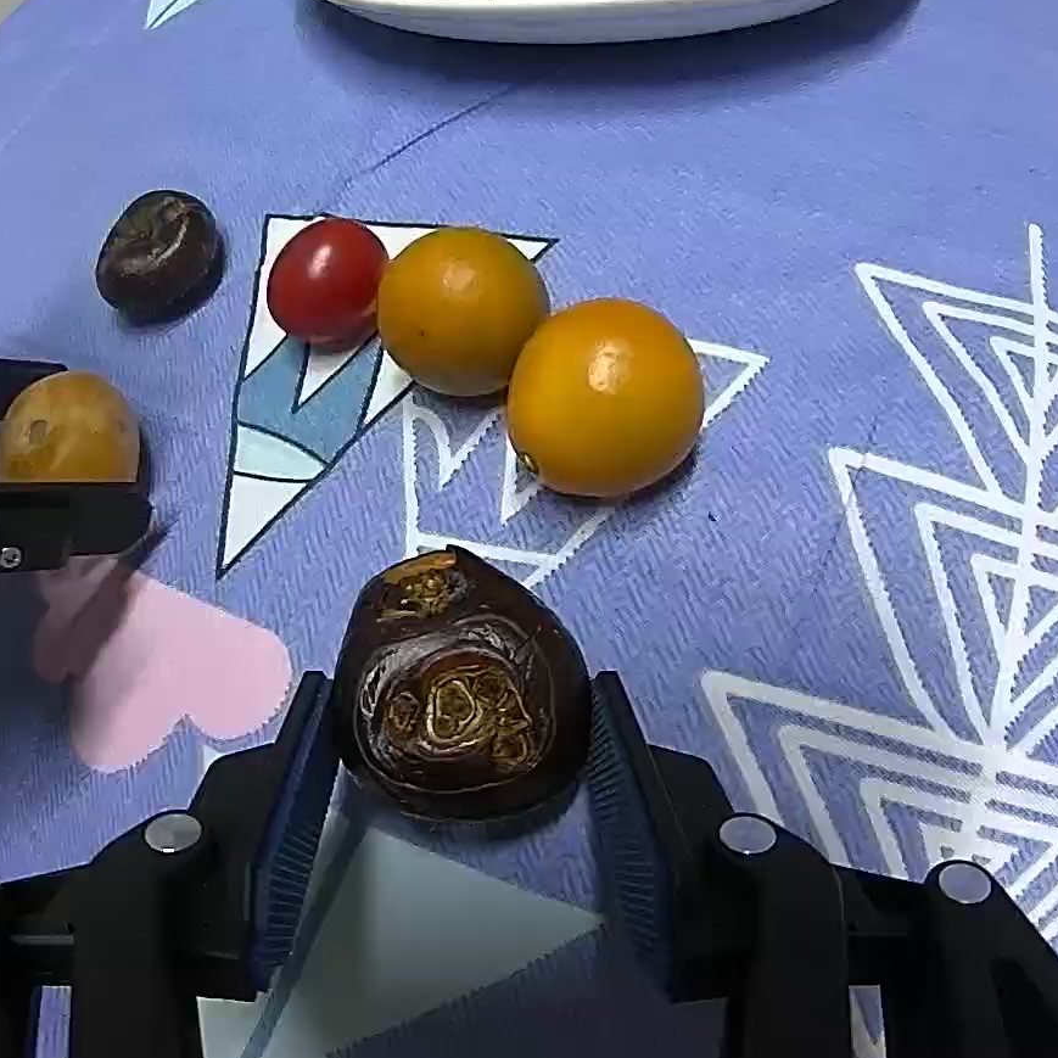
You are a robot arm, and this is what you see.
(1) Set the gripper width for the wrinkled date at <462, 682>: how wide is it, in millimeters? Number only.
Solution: 40
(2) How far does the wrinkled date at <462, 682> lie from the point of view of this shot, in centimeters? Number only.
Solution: 11.1
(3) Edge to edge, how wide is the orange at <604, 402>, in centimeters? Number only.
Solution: 3.5
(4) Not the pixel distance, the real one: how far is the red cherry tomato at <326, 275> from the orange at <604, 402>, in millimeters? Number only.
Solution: 78
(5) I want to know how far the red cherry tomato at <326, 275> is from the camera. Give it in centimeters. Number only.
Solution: 16.7
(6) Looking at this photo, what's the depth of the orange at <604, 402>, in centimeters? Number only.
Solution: 12.6
